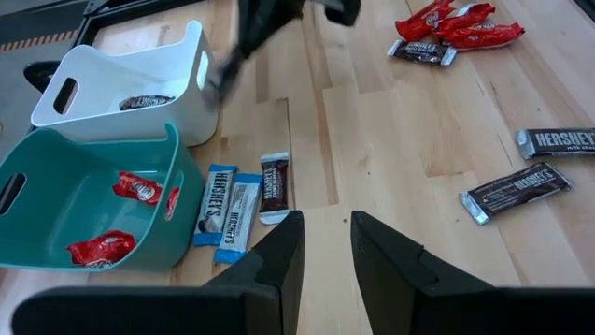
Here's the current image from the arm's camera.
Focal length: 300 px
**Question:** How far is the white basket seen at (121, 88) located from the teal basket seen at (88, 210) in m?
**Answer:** Roughly 0.191 metres.

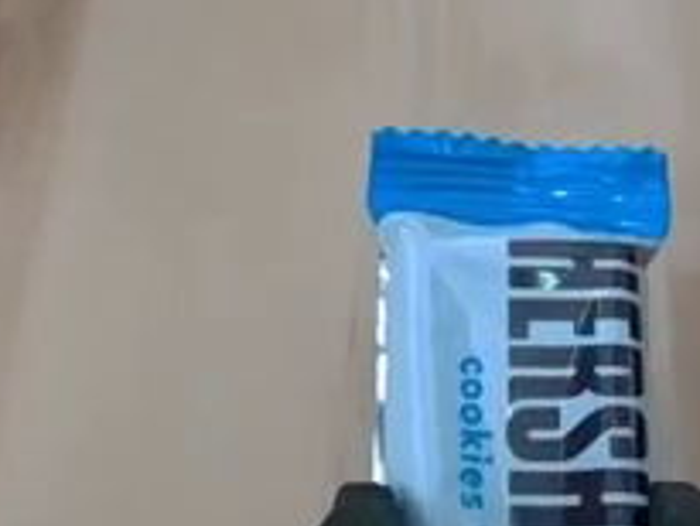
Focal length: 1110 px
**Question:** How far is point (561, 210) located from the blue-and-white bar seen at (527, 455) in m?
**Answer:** Roughly 0.024 metres.

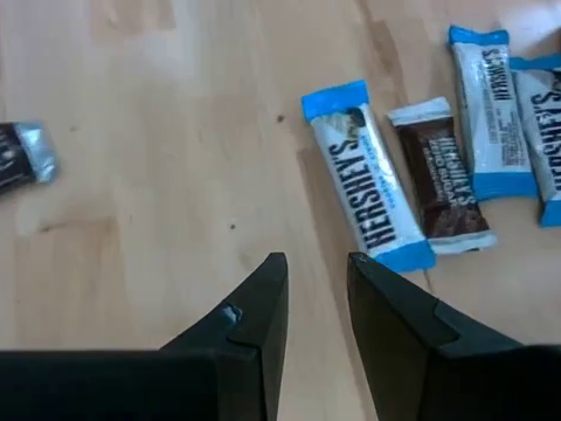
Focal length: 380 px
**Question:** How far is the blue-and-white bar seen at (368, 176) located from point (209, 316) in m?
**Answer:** Roughly 0.122 metres.

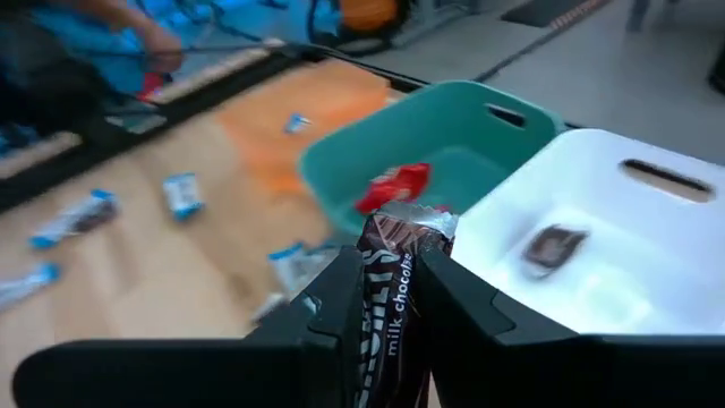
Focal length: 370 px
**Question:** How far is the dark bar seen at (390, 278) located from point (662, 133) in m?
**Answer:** Roughly 2.011 metres.

